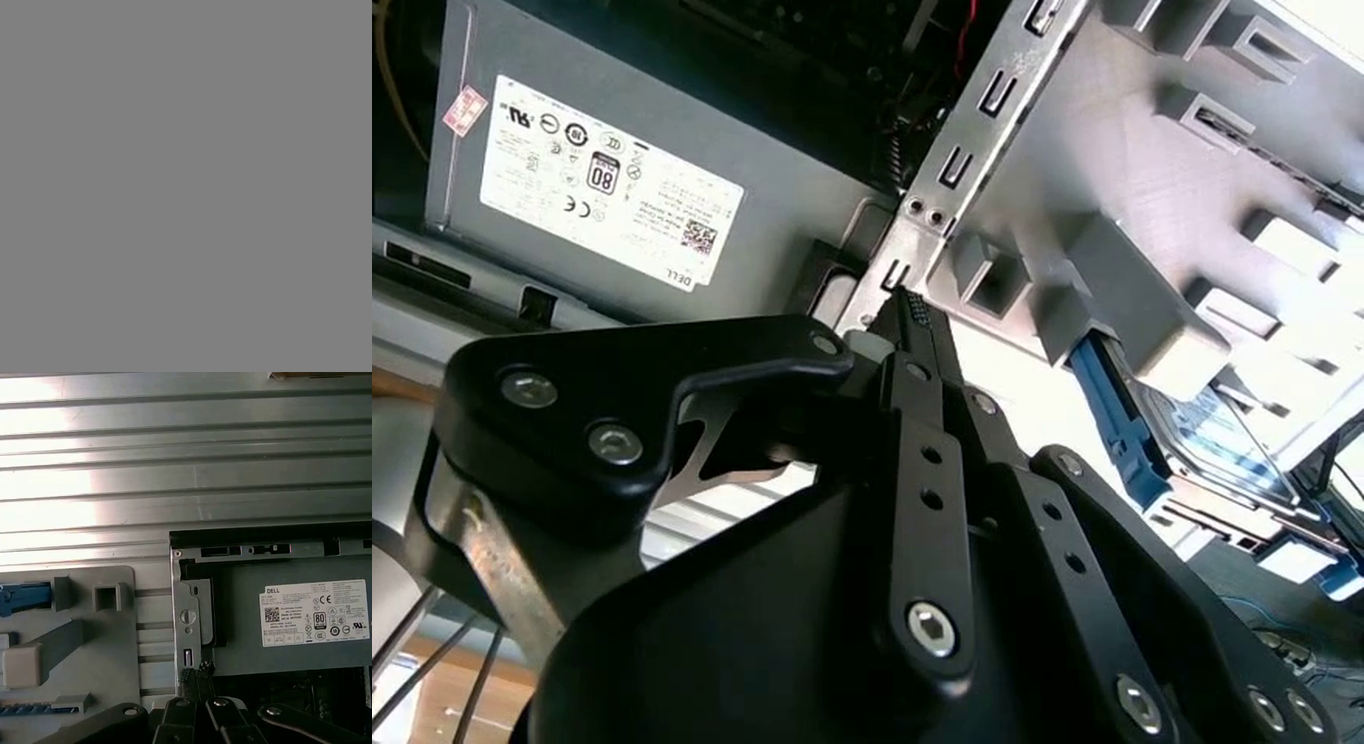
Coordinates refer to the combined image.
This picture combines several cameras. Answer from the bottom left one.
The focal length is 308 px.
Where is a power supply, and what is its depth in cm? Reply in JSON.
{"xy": [293, 621], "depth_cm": 21.5}
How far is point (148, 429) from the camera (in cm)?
37.5
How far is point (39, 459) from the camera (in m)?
0.372
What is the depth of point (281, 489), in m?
0.376
